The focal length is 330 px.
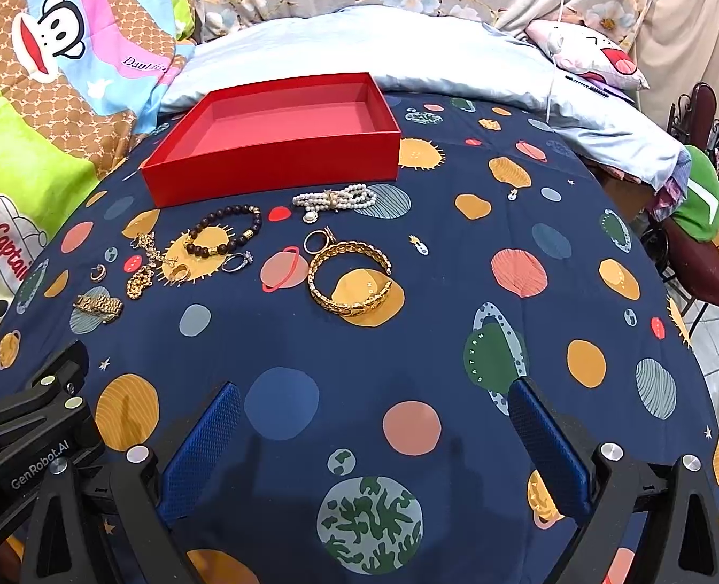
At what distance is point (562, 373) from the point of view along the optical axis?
0.578 feet

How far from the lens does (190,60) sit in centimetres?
64.1

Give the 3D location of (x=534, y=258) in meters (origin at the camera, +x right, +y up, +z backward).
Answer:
(0.139, 0.026, -0.236)

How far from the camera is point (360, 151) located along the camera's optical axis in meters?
0.268

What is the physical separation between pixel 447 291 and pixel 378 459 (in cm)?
11.9

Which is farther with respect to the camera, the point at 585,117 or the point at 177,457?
the point at 585,117

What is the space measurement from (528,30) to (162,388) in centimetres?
144.4

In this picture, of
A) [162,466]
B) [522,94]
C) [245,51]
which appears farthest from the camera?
[245,51]

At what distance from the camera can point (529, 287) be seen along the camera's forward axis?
21.9 cm

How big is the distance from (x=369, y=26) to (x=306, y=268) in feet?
3.412

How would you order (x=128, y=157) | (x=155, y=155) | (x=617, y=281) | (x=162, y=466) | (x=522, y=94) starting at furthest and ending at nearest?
1. (x=522, y=94)
2. (x=128, y=157)
3. (x=155, y=155)
4. (x=617, y=281)
5. (x=162, y=466)

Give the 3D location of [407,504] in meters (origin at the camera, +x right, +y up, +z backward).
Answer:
(0.022, -0.104, -0.137)

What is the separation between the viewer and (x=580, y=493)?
5.6 centimetres

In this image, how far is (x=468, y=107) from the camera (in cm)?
45.2

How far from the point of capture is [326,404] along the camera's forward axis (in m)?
0.171

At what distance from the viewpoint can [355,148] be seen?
0.265 m

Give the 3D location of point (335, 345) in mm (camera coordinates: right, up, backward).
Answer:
(-14, -32, -194)

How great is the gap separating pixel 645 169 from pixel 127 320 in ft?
2.815

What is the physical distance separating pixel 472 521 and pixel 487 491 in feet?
0.059

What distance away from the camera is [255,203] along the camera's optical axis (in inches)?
11.07

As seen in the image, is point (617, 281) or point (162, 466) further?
point (617, 281)

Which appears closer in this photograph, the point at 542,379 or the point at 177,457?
the point at 177,457

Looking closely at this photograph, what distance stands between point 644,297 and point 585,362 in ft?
0.374
